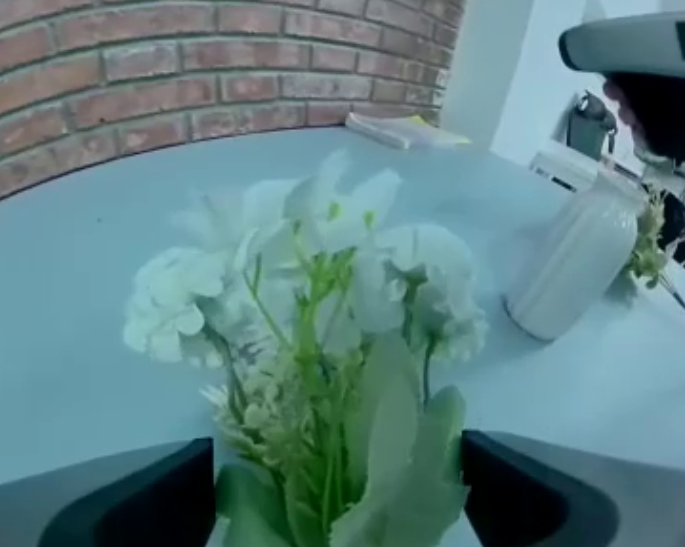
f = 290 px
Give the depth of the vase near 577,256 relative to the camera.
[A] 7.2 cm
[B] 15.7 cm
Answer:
[B]
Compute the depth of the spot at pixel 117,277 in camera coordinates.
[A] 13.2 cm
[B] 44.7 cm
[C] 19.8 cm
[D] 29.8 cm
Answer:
[C]
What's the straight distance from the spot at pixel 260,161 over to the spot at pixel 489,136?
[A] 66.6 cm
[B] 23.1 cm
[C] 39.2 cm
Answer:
[A]
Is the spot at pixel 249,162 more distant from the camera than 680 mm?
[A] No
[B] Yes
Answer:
[A]
